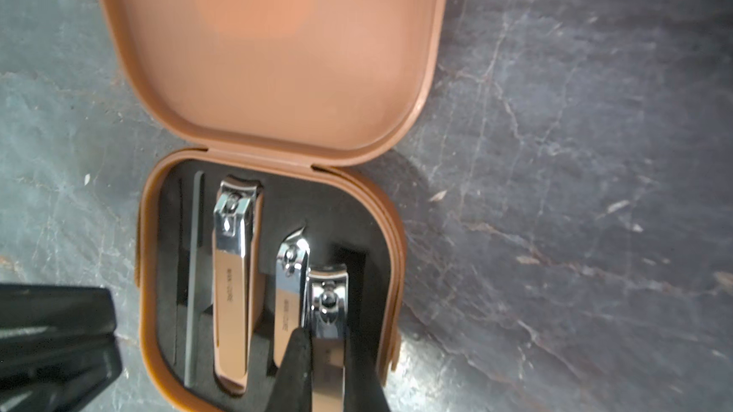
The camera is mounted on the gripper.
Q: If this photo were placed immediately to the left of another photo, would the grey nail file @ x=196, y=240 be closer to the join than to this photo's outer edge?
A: No.
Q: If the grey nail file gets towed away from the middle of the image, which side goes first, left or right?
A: Left.
